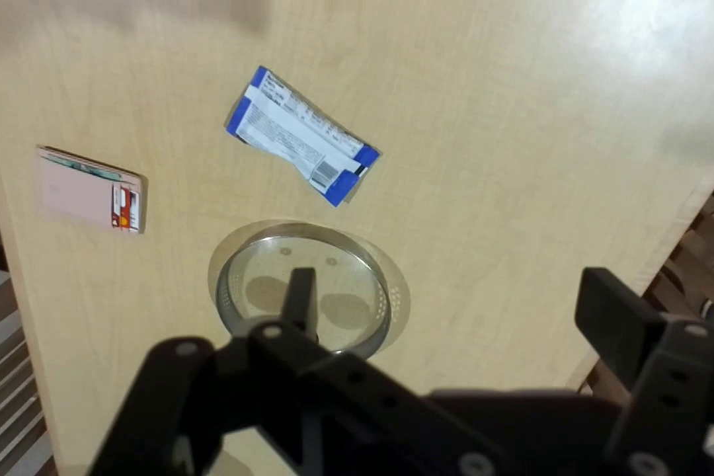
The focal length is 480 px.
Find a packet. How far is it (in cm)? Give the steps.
Location: (302, 135)
Endpoints: (241, 96), (362, 179)
Size in pixels = √((362 − 241)² + (179 − 96)²) = 147 px
True size ≈ 14.0 cm
Distance from the camera = focal length × true size ÷ size in pixels = 480 × 14.0 ÷ 147 = 45.7 cm
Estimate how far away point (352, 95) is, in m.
0.456
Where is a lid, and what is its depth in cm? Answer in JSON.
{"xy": [356, 297], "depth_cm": 58.1}
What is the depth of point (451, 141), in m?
0.470
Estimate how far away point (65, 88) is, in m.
0.487
